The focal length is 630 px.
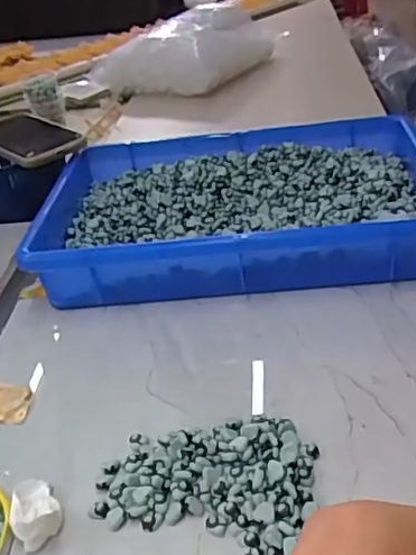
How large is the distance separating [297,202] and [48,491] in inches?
14.72

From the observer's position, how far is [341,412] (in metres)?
0.411

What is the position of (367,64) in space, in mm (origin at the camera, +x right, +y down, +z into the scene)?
(314, -418, 1229)

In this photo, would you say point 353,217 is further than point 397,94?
No

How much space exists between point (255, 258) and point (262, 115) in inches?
28.60

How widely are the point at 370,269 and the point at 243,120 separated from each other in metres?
0.673

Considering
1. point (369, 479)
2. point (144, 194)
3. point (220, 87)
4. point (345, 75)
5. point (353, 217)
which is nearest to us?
point (369, 479)

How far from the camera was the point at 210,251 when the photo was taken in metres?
0.508

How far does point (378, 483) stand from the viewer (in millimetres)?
362

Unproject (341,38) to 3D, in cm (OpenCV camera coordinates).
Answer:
(26.9, -47.9, 125.9)

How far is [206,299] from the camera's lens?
0.544m

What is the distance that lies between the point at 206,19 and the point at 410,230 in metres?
0.751

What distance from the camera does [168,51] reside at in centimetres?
106.1

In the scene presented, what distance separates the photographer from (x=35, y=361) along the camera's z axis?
1.620ft

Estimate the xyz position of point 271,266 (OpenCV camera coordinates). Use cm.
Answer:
(5.4, -0.9, 52.8)

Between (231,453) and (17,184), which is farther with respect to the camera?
(17,184)

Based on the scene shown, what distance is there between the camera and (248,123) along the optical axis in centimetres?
115.2

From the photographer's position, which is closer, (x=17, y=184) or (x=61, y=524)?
(x=61, y=524)

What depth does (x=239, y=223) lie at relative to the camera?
608mm

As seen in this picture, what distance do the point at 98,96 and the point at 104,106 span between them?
23 millimetres

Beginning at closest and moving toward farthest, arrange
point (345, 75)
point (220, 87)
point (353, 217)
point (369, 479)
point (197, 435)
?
1. point (369, 479)
2. point (197, 435)
3. point (353, 217)
4. point (220, 87)
5. point (345, 75)

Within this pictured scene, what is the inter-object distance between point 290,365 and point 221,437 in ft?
0.278

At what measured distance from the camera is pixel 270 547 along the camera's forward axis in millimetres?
331
